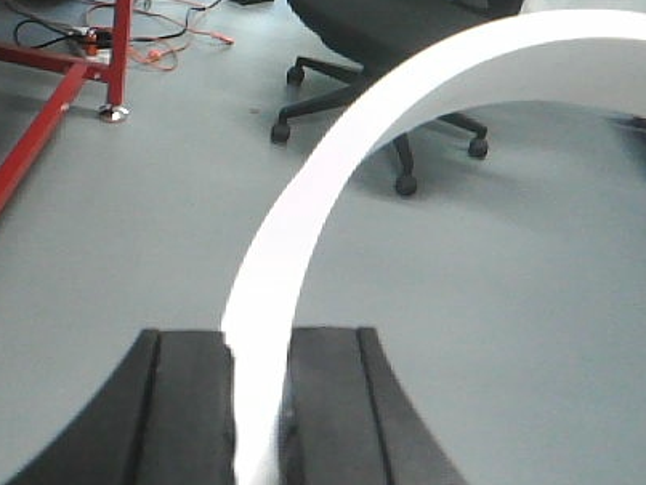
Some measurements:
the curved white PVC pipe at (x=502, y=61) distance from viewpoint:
0.15 m
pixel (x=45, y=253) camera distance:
1.69 m
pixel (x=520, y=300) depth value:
1.94 m
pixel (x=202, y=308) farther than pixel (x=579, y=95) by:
1.48 m
